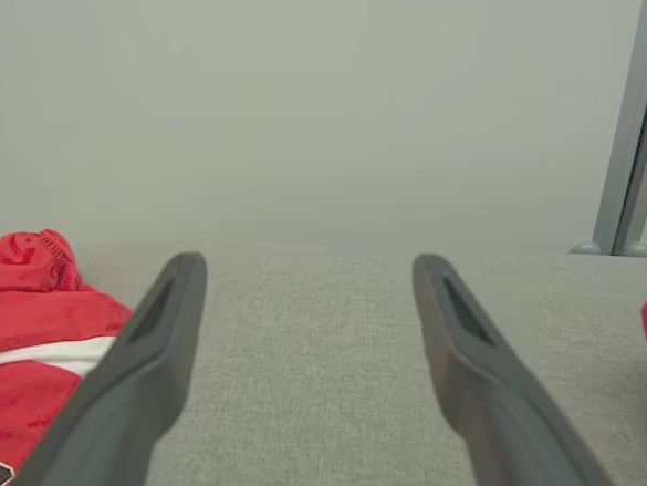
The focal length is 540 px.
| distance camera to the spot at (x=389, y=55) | 67 centimetres |
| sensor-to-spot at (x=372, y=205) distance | 77 centimetres |
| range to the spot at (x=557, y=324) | 35 centimetres |
